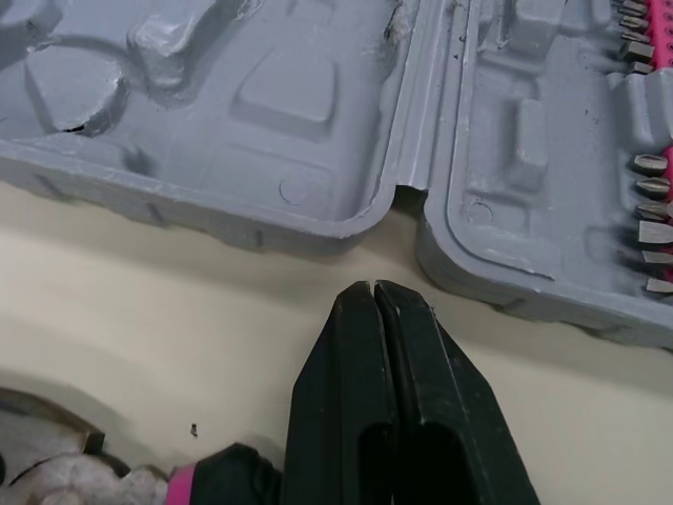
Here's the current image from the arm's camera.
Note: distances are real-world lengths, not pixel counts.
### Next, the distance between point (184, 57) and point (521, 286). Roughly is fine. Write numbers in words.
ten centimetres

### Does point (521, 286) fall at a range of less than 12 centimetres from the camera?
yep

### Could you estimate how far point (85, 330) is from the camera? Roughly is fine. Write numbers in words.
nine centimetres

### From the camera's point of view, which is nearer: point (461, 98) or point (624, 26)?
point (461, 98)

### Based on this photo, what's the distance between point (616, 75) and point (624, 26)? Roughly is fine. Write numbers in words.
two centimetres

